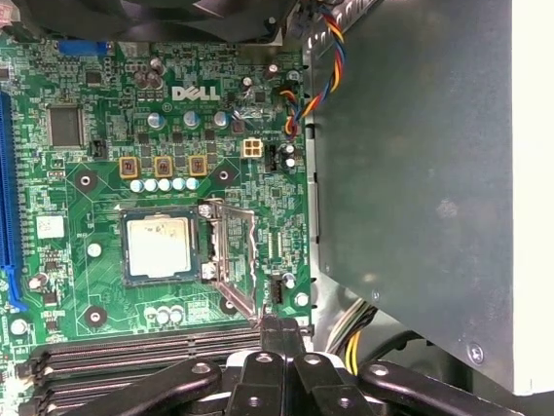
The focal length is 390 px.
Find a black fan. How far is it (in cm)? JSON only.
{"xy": [234, 6], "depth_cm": 15.5}
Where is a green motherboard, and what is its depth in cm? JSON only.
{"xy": [158, 191], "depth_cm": 21.6}
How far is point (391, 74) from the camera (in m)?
0.15
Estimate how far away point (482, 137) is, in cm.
10.4
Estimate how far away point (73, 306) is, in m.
0.21
